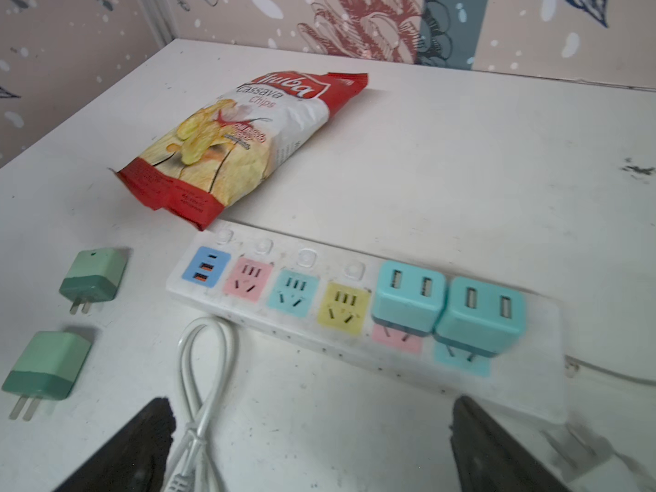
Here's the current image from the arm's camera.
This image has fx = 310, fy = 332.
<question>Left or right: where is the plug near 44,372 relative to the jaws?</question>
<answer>left</answer>
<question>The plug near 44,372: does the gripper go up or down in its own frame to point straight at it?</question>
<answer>down</answer>
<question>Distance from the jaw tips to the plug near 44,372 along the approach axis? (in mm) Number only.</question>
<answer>112</answer>
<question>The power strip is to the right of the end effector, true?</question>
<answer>no</answer>
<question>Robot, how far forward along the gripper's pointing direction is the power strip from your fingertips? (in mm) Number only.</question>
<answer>157</answer>
